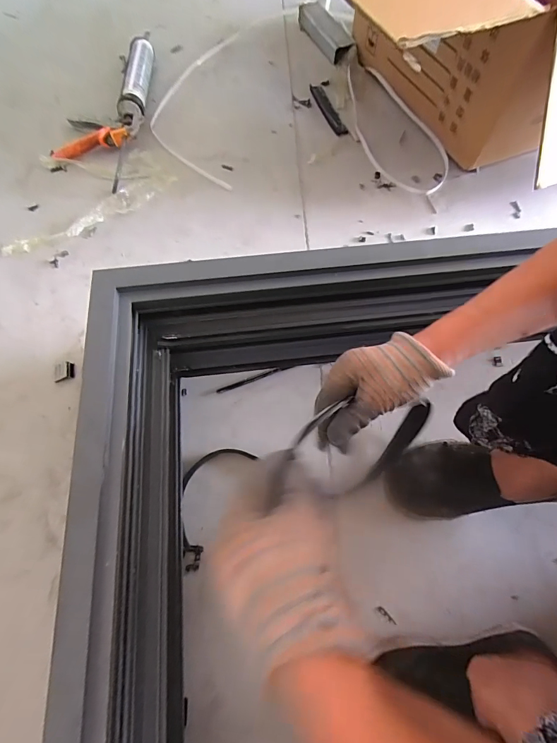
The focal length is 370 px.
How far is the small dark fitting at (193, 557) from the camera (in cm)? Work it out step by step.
Edge pixels: (193, 545), (193, 572)
True size ≈ 3.5 cm
Apparent size = 572 - 545 = 27 px
Distance = focal length × true size / apparent size = 370 × 3.5 / 27 = 48.0 cm
